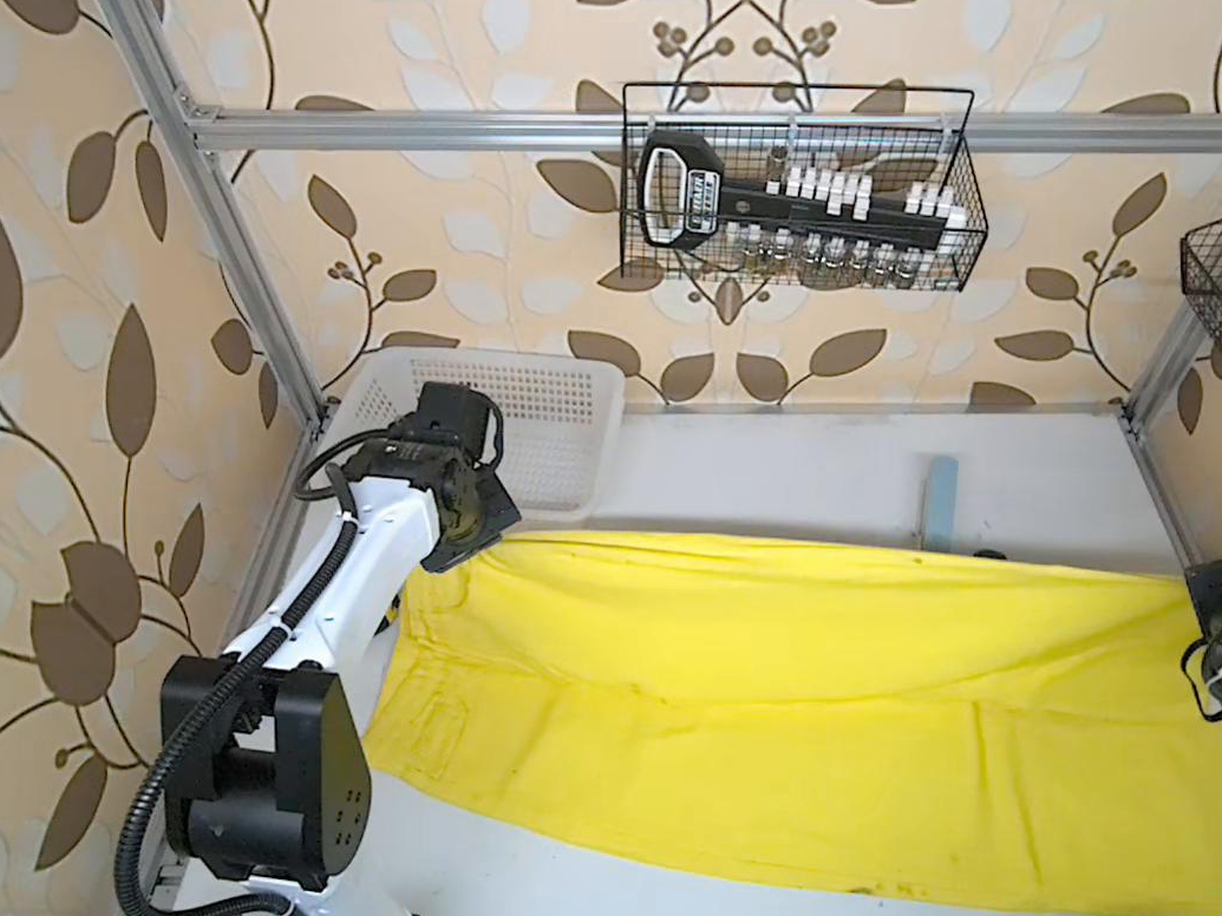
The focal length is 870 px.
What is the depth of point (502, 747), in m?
0.913
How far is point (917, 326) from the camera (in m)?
1.160
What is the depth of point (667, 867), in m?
0.846
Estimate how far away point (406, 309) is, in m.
1.132
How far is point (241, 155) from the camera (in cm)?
97.9
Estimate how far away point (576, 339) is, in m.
1.183
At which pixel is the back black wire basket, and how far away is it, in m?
(864, 184), 0.829 m
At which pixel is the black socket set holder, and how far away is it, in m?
(686, 192), 0.862 m
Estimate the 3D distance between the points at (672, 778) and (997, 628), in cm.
36.6
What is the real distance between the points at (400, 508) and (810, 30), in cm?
64.0
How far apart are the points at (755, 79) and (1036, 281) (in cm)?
45.5
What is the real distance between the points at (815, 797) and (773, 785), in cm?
4.3
